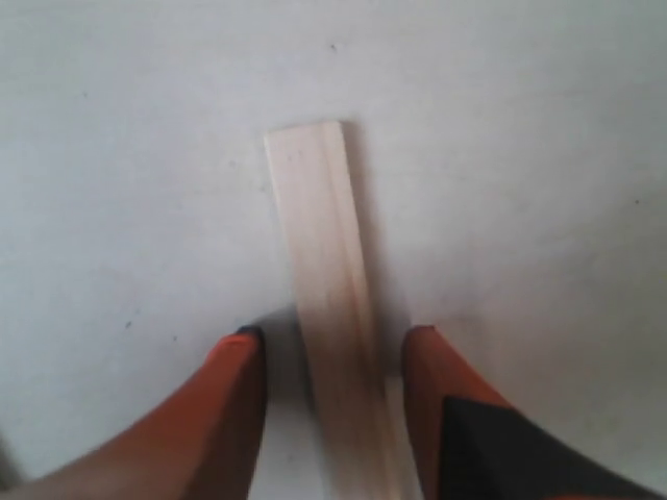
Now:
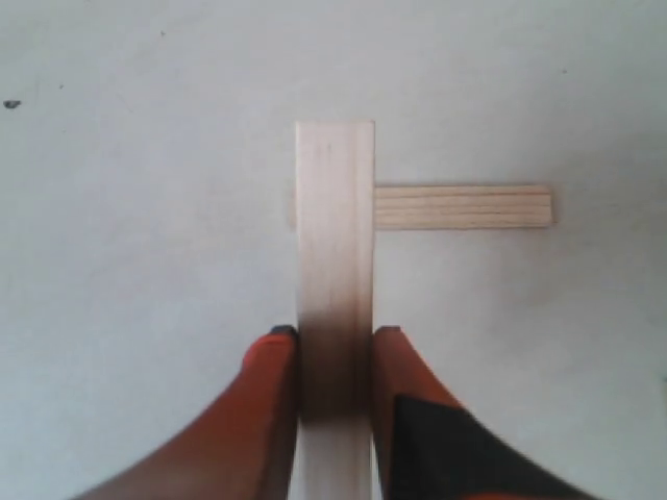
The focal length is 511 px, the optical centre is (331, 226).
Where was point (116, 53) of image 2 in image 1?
out of view
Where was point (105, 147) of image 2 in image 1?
out of view
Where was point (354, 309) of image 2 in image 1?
moved
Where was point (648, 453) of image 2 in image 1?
out of view
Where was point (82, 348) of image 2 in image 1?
out of view
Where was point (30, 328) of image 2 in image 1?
out of view
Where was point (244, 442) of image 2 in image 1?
on the gripper
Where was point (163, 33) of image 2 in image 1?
out of view
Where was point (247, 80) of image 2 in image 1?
out of view
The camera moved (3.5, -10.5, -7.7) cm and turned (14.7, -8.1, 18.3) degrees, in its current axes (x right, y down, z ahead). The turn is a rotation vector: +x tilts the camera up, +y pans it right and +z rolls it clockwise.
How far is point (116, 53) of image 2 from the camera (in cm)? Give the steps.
Match in image 1: out of view, so can't triangulate
Depth ~ 22.2 cm
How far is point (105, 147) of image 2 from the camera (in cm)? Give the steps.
Match in image 1: out of view, so can't triangulate
Depth ~ 21.4 cm
